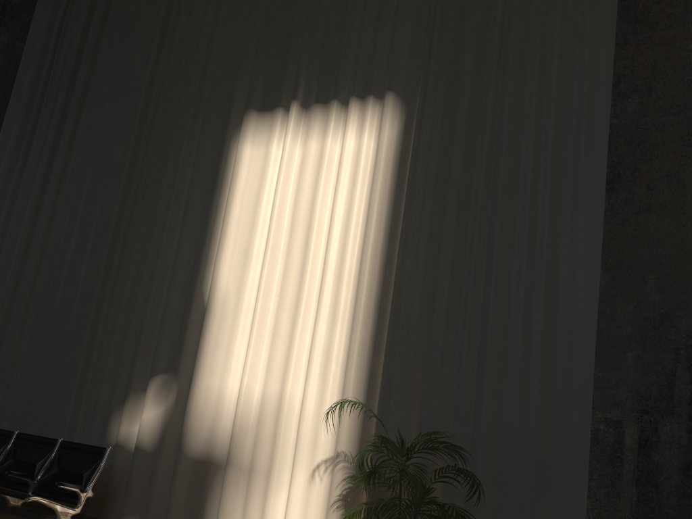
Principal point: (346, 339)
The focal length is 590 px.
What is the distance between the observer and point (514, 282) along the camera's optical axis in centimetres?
468

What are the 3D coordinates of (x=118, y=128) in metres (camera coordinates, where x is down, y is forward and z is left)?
(-2.53, 7.13, 2.73)

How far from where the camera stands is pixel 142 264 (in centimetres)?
640

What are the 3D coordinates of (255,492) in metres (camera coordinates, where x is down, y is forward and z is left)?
(1.35, 5.22, 0.80)

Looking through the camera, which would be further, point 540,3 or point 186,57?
point 186,57

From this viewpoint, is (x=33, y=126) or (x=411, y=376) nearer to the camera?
(x=411, y=376)

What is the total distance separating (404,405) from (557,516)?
1.41 m

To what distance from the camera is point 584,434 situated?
4273 mm

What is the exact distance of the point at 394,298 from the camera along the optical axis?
16.4 ft

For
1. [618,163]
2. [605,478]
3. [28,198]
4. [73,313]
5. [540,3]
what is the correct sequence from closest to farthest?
1. [605,478]
2. [618,163]
3. [540,3]
4. [73,313]
5. [28,198]

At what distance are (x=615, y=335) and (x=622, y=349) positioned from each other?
113mm

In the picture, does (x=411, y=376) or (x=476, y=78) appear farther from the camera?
(x=476, y=78)

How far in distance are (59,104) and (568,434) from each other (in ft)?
24.0

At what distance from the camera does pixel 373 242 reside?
529 cm

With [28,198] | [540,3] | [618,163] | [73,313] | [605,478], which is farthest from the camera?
[28,198]

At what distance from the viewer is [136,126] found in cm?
693

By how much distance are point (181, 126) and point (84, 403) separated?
3.24m

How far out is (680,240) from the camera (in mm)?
4425

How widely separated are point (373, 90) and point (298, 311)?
7.40ft

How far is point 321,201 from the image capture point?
5642 millimetres

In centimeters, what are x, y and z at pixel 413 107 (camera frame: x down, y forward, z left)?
(-215, 550, -63)

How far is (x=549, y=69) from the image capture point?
5.00m

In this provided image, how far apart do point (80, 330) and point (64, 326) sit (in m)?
0.27
